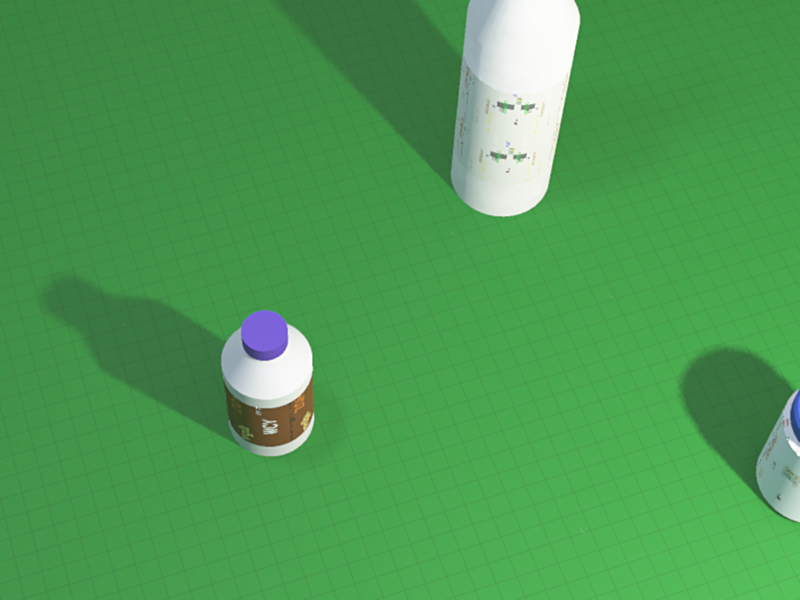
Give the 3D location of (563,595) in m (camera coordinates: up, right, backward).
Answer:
(-0.197, 0.109, -1.073)

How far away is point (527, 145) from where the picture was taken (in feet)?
3.782

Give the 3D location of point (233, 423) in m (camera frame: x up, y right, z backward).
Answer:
(-0.085, -0.114, -1.103)

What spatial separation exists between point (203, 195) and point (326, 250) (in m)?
0.106

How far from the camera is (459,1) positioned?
1337 mm

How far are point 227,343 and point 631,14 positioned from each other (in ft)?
1.602

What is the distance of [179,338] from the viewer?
1.164 meters

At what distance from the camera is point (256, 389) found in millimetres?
1042

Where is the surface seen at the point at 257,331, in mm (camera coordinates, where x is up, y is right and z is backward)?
(-20, -91, -1028)

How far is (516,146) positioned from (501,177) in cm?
3.9

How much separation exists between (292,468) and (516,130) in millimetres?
284

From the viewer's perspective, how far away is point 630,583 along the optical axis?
107.9 centimetres

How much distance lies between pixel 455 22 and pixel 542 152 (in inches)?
8.02

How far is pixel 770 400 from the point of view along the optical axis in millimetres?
1154

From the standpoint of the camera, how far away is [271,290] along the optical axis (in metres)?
1.187

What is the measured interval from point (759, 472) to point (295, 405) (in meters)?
0.323

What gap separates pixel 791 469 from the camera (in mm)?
1055

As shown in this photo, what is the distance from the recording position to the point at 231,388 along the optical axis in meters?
1.054
